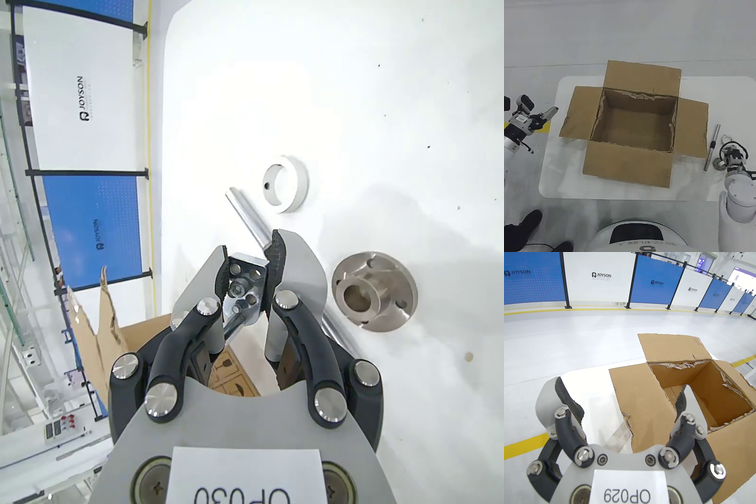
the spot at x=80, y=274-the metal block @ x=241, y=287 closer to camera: The metal block @ x=241, y=287
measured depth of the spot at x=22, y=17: 60.7 inches
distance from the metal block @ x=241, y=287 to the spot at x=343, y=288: 3.0 inches
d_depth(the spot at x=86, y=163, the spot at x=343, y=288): 85.3 inches
